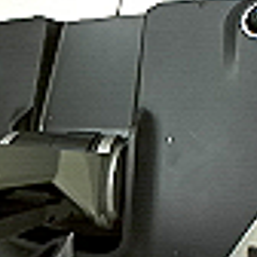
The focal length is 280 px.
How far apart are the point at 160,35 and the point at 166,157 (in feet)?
0.661

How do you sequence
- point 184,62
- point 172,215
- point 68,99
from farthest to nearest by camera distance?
point 68,99
point 184,62
point 172,215

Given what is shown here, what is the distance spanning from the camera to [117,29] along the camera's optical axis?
526mm

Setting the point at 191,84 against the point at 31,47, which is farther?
the point at 31,47

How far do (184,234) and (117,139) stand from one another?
16.2 cm

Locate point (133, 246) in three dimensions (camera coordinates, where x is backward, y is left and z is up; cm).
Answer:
(-38.7, -0.6, -16.6)

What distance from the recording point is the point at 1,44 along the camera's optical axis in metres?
0.539

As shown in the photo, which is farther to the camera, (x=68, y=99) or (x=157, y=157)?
(x=68, y=99)

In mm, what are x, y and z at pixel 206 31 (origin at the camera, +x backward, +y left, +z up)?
(-441, -121, 151)

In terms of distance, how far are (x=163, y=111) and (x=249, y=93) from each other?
125 millimetres

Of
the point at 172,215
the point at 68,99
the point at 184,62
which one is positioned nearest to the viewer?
the point at 172,215

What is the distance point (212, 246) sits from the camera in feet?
1.228

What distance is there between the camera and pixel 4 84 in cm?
51.4

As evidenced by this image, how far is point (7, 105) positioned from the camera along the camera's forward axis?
501 millimetres

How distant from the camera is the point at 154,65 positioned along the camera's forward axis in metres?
0.447

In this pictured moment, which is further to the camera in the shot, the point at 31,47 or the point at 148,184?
the point at 31,47

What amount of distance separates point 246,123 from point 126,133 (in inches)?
6.94

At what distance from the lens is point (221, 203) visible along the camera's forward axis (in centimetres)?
38.4

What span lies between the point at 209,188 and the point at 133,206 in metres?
0.111

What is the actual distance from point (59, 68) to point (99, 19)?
0.125m

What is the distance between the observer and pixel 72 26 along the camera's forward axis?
1.821 ft

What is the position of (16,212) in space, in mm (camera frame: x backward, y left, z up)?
(-235, 97, -73)

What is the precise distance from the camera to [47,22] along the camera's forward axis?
20.57 inches
